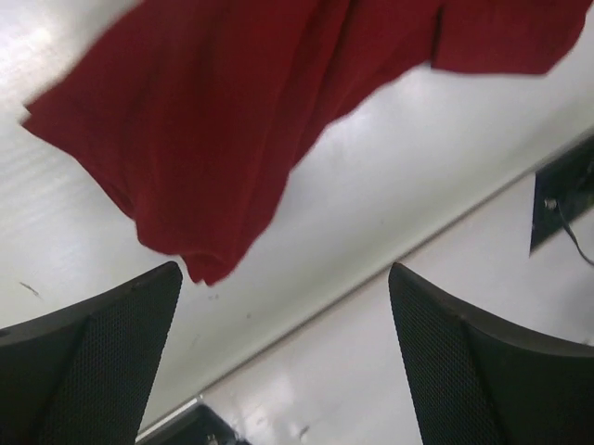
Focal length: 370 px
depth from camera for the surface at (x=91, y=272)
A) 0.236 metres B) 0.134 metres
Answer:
A
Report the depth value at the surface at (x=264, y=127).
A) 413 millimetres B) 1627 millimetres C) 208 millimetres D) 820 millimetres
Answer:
C
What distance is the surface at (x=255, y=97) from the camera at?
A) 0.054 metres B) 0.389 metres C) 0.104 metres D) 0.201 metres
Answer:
D
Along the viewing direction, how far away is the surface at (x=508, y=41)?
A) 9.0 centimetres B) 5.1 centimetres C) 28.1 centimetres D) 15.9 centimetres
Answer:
C
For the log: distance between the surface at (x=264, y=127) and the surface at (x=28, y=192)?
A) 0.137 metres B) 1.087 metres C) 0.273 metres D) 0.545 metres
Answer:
A
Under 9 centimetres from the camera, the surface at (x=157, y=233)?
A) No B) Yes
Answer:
A
